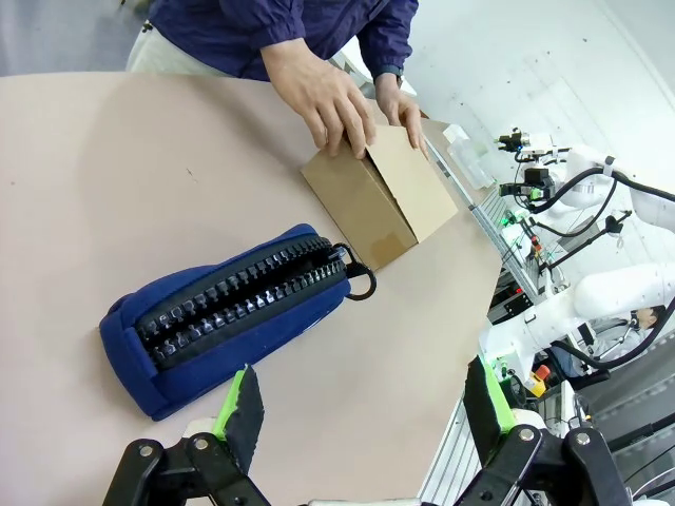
Find the distance between the navy pouch at <227, 317> and the camera. A rough figure will do. Don't use digits.
Answer: twenty-two centimetres
Judging from the image, how far is the point at <75, 295> from the navy pouch at <227, 317>? A rough figure will do. Don't use digits.
Answer: thirteen centimetres
Depth estimate for the point at <612, 390>, please. A rough figure will do. Don't use digits.
Answer: two hundred seventy-one centimetres
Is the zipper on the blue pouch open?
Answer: Yes, it's open.
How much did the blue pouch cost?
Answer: Can't tell from the photo.
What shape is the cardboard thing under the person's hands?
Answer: It is a rectangular box.
